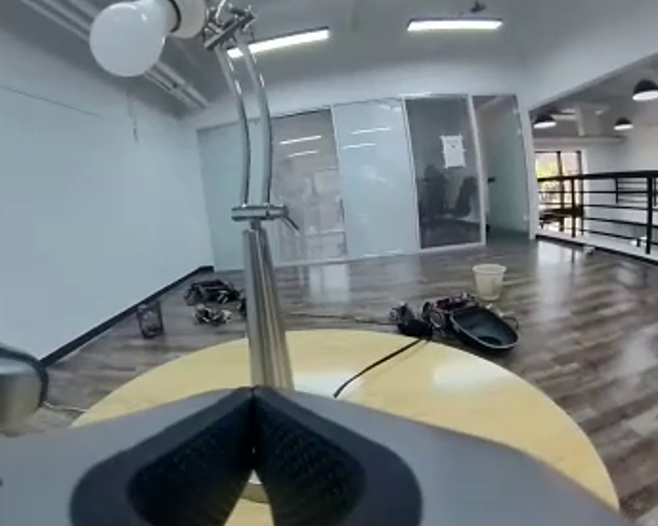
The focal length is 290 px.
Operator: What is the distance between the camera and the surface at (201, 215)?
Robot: Depth: 460 cm.
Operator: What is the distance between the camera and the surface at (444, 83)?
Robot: Depth: 418 cm.
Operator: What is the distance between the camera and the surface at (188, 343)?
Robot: Depth: 205 cm.
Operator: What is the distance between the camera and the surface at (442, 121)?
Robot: Depth: 433 cm.
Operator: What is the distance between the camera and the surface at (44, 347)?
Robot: Depth: 153 cm.
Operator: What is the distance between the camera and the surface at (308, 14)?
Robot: Depth: 342 cm.
